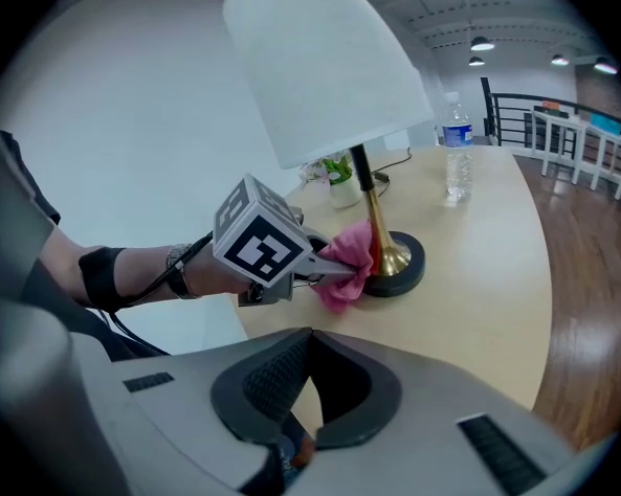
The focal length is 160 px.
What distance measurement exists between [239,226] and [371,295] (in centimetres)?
20.5

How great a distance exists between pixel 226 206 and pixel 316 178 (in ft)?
1.049

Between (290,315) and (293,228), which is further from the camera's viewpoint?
(290,315)

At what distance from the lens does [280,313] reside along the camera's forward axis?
278 millimetres

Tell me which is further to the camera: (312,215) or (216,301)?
(216,301)

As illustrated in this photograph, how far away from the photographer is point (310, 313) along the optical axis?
251mm

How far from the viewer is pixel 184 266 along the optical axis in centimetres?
14.3

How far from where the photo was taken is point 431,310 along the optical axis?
166 mm

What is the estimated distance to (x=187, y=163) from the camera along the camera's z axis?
563mm

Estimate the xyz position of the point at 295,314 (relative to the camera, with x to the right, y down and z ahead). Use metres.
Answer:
(-0.026, 0.117, 0.262)

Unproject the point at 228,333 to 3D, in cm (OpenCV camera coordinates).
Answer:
(-52.2, 54.1, 86.4)

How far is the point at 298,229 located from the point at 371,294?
0.508ft

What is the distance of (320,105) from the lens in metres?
0.080

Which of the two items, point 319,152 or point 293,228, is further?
point 293,228

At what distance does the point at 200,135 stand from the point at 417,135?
1.863 metres

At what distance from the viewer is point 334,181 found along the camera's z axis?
423 mm

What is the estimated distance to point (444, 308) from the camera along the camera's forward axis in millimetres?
158
